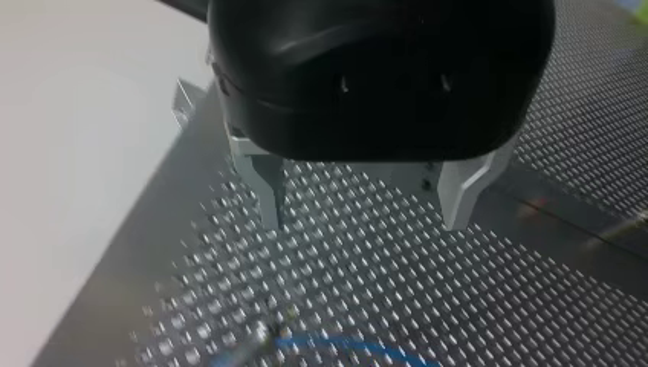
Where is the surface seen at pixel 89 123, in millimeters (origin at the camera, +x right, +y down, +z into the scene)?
(-220, -68, 427)

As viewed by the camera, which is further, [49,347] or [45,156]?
[45,156]

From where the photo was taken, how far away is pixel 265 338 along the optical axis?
0.362m

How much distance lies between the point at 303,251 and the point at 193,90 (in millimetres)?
211

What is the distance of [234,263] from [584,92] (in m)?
0.665

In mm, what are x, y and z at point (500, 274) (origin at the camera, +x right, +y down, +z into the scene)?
(180, 80, 489)

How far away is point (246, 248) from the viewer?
394 mm

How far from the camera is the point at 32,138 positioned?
0.398 meters

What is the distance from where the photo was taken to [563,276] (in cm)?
52.4

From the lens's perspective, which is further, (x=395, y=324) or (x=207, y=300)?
(x=395, y=324)

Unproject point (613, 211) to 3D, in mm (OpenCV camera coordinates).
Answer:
(381, 19, 625)

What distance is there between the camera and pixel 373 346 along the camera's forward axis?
15.45 inches

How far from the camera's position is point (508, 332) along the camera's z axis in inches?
17.90

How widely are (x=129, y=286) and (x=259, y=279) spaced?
0.322ft

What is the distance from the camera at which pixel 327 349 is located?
0.377 m

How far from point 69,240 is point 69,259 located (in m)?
0.016

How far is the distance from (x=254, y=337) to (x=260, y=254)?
7.0 cm

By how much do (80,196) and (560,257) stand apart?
0.501 meters

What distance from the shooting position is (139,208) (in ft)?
1.239

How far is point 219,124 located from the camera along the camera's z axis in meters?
0.451

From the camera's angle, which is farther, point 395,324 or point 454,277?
point 454,277

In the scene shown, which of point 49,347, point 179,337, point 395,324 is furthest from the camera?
point 395,324

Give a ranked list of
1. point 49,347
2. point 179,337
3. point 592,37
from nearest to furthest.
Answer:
1. point 49,347
2. point 179,337
3. point 592,37
